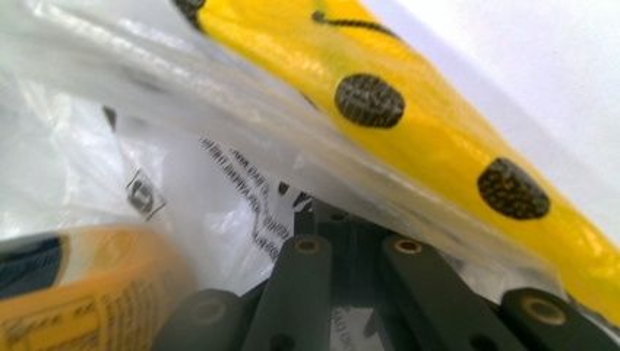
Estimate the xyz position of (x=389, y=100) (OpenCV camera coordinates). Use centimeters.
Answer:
(2.4, -2.2, 9.4)

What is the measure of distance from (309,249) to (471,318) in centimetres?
3.6

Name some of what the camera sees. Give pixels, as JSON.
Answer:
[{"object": "yellow black-spotted packet", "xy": [440, 123]}]

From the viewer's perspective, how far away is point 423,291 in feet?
0.20

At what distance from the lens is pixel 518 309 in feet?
0.19

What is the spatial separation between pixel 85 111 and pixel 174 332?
13.5 cm

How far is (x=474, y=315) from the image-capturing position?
0.176 feet

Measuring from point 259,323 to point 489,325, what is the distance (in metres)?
0.04

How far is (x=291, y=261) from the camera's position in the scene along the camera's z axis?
0.07m

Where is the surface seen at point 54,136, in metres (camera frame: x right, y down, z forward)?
(-0.117, -0.018, 0.145)

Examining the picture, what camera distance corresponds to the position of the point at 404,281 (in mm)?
65

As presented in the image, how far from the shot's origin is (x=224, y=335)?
53 millimetres

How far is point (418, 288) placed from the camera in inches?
2.45

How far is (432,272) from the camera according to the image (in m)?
0.07
